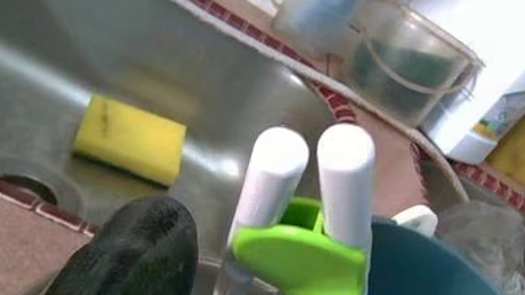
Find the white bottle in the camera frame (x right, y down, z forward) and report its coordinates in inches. (5.6, -2.6, 21.6)
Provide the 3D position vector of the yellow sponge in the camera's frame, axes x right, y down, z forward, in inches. (-7.2, -1.8, 19.9)
